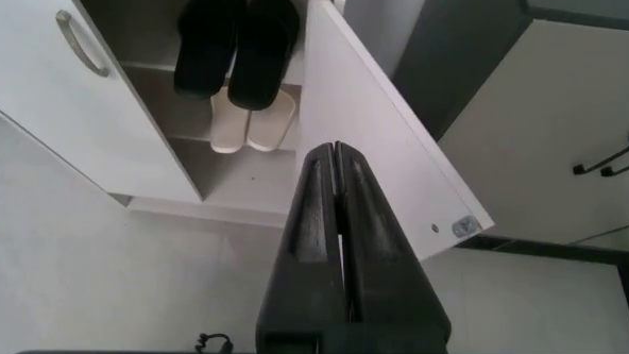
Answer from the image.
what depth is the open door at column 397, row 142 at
11.7 in.
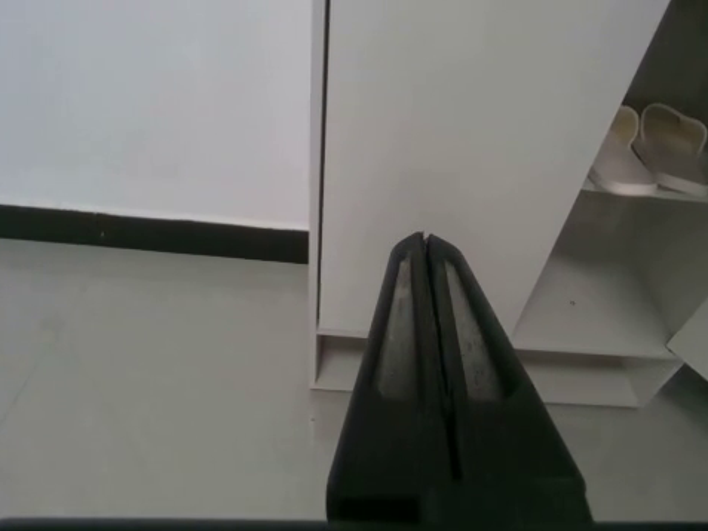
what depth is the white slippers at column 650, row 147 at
25.0 in.
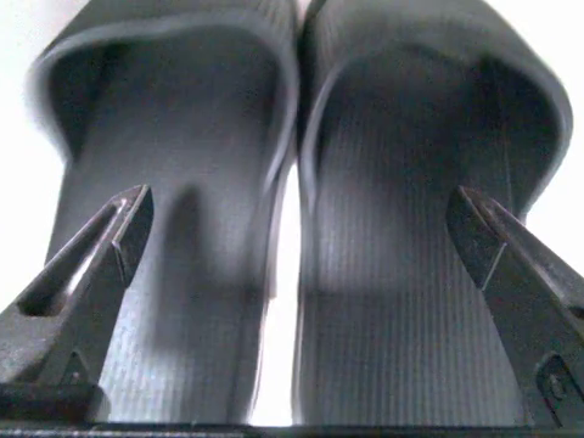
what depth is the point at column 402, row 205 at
5.9 in.
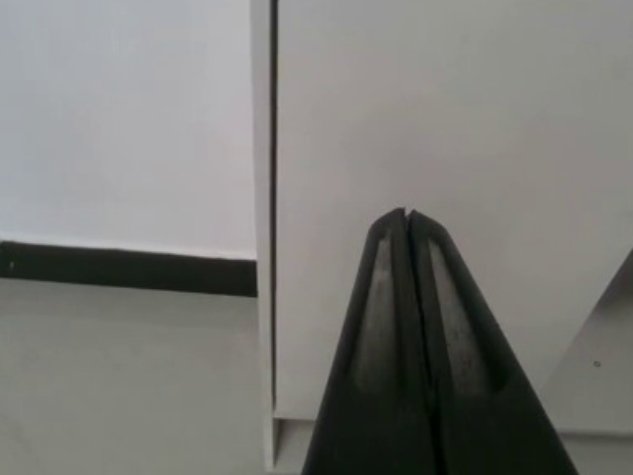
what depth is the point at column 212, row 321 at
33.6 in.
